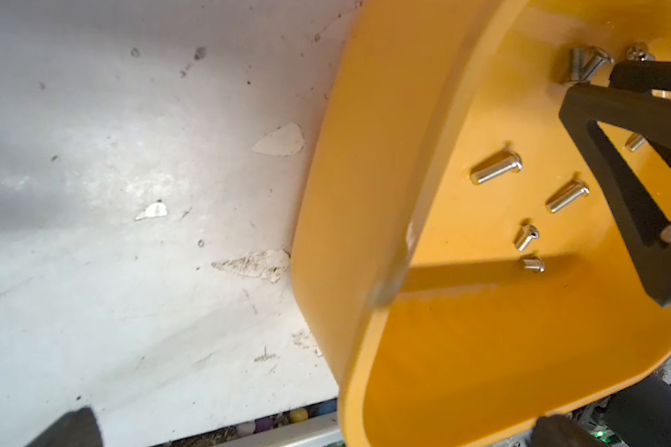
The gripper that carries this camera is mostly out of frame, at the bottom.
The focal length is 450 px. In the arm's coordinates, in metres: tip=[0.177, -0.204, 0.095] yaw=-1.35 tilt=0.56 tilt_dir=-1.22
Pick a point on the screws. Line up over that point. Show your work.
Screws: pixel (496, 167)
Spot straight below the gripper: (203, 264)
Offset right in the image ≈ 0.132 m
Offset up in the image ≈ 0.010 m
Image right, in the arm's axes = (cos(yaw), sin(yaw)) = (cos(-1.35), sin(-1.35)) = (0.219, -0.976)
Image up, in the arm's axes = (-sin(yaw), cos(yaw)) = (0.976, 0.219)
Move = offset right * image right + offset up * image up = 0.132 * (0.219, -0.976) + 0.010 * (0.976, 0.219) = (0.039, -0.127) m
Goal = tip + move = (0.177, -0.204) + (0.039, -0.127) = (0.216, -0.331) m
Length of the move = sqrt(0.039^2 + (-0.127)^2) = 0.133 m
Lined up to begin with (within 0.02 m)? 0.133 >= 0.02, so no
